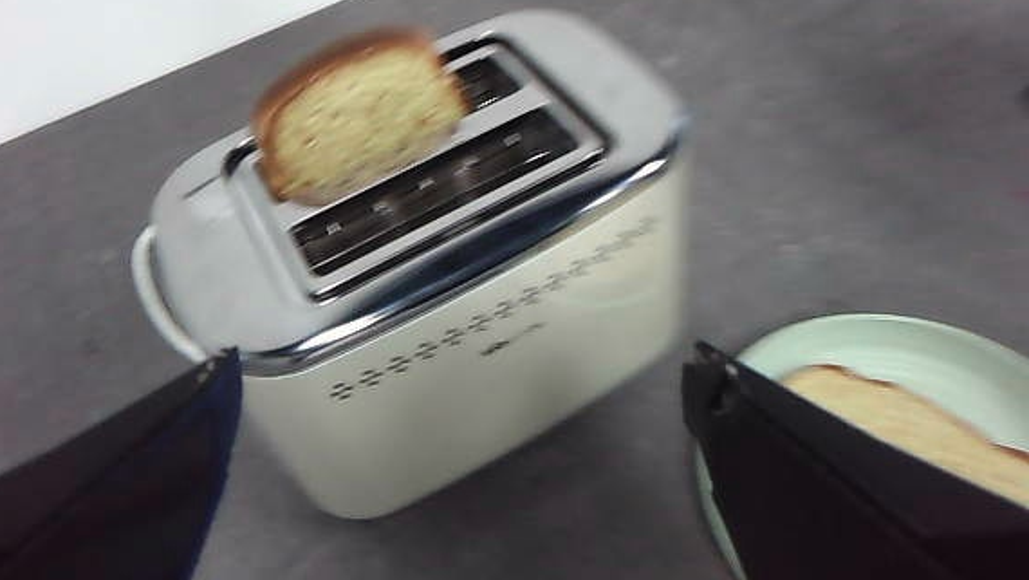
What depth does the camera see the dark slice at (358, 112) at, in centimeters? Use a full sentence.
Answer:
The camera sees the dark slice at (358, 112) at a depth of 39.2 cm.
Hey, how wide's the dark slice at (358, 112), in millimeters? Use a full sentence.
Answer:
The real-world width of the dark slice at (358, 112) is close to 66 mm.
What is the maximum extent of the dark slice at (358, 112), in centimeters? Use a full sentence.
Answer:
Along its longest axis, the dark slice at (358, 112) measures 9.8 cm.
